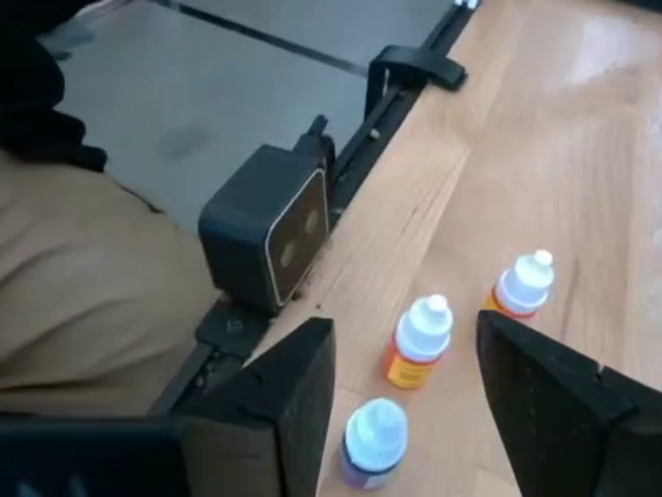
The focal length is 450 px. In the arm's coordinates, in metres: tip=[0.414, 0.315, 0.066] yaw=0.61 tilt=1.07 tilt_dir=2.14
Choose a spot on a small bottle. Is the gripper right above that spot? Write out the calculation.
Small bottle: at (422, 337)
Spot straight below the gripper: (381, 422)
Offset right in the picture: about 0.010 m
Offset up in the picture: about 0.014 m
Picture right, in the arm's axes = (cos(yaw), sin(yaw)) = (cos(0.61), sin(0.61)) = (0.820, 0.573)
Picture up, in the arm's axes = (-sin(yaw), cos(yaw)) = (-0.573, 0.820)
Move = offset right * picture right + offset up * picture up = 0.010 * (0.820, 0.573) + 0.014 * (-0.573, 0.820) = (0.000, 0.017) m
Target = tip + move = (0.414, 0.315) + (0.000, 0.017) = (0.414, 0.332) m
Length of the move = sqrt(0.000^2 + 0.017^2) = 0.017 m
Lined up (within 0.02 m)? 0.017 < 0.02, so yes
